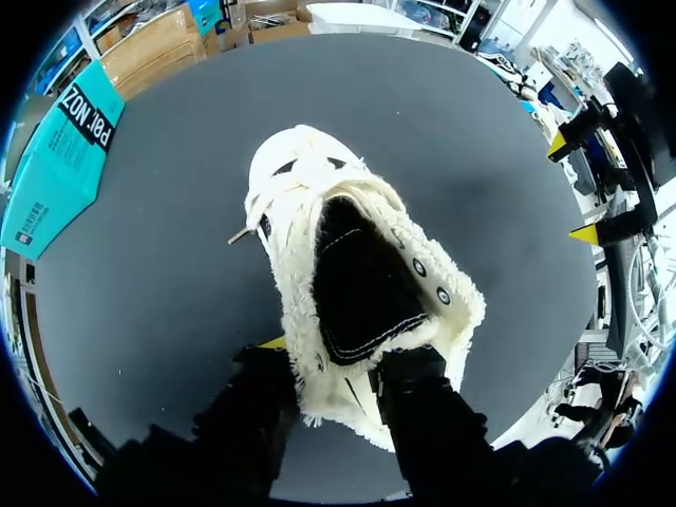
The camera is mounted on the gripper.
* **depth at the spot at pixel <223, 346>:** 15.3 cm
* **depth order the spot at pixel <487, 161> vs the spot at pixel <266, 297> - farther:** the spot at pixel <487, 161>
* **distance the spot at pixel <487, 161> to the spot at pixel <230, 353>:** 35.7 cm
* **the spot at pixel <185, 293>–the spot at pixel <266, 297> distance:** 7.8 cm
